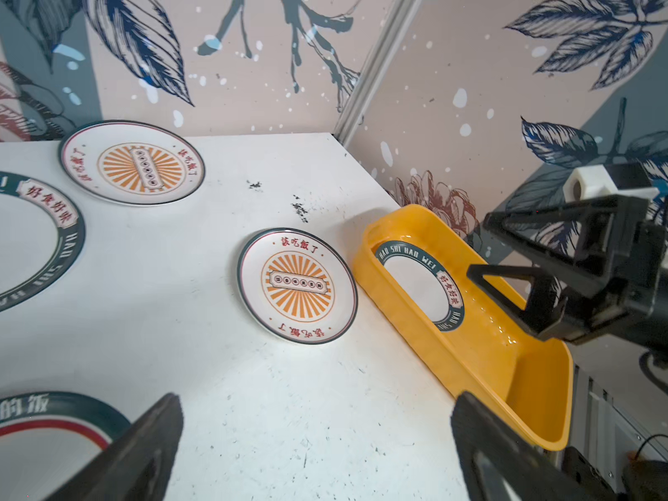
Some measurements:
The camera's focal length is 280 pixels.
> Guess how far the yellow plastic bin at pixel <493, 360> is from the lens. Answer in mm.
499 mm
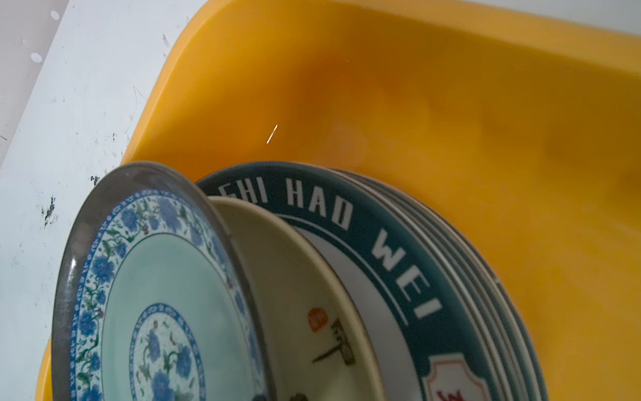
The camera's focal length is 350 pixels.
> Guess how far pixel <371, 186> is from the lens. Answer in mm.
130 mm
